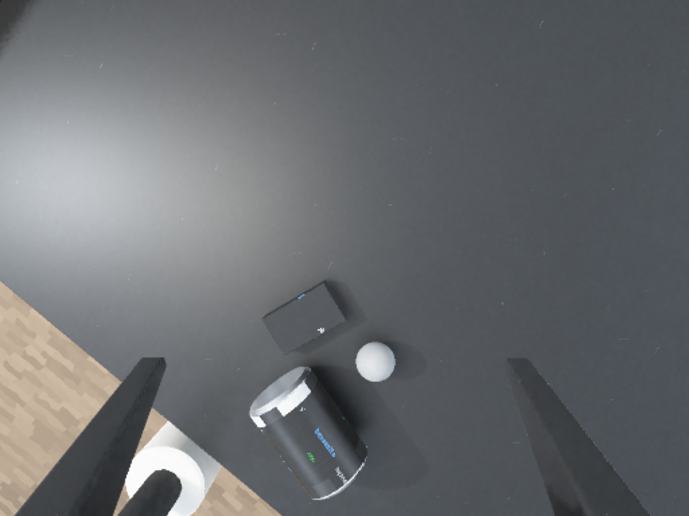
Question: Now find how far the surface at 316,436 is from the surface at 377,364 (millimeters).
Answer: About 88 millimeters.

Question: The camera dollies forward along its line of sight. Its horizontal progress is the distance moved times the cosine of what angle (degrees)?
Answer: About 82°.

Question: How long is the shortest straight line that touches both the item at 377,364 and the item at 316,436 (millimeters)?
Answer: About 39 millimeters.

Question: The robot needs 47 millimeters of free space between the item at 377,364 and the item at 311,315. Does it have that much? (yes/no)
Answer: No.

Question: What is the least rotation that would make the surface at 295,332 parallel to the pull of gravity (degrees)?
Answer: About 90°.

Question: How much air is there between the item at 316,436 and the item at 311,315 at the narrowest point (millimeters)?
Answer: About 19 millimeters.

